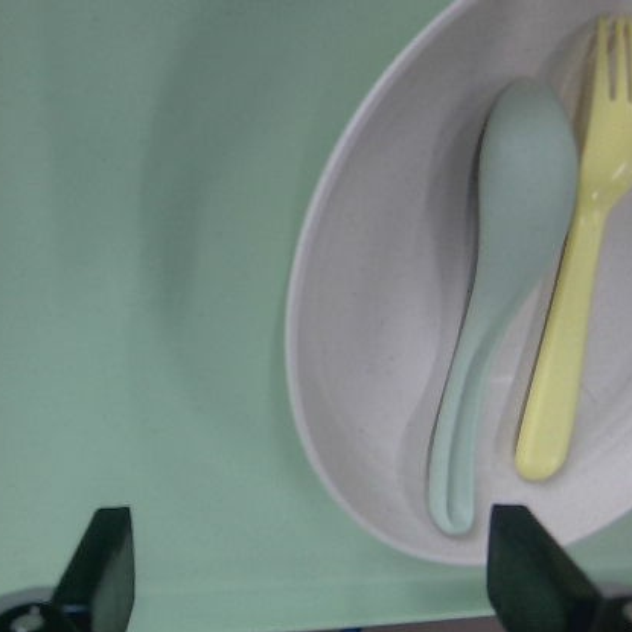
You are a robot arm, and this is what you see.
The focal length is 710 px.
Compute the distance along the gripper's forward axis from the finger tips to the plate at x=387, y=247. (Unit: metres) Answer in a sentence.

The approach depth from the fingertips to the plate at x=387, y=247 is about 0.079 m.

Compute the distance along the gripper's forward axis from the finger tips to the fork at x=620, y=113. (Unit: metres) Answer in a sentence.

The approach depth from the fingertips to the fork at x=620, y=113 is about 0.087 m.

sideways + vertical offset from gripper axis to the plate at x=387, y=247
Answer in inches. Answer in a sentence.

The in-plane displacement from the gripper axis to the plate at x=387, y=247 amounts to 1.1 in to the right and 2.4 in up.

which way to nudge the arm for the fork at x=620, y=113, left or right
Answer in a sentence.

Relative to the end effector, the fork at x=620, y=113 falls on the right.

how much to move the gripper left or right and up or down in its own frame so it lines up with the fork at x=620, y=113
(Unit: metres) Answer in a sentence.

Aligning the claw with the fork at x=620, y=113 in the gripper frame takes 0.099 m to the right and 0.101 m up.

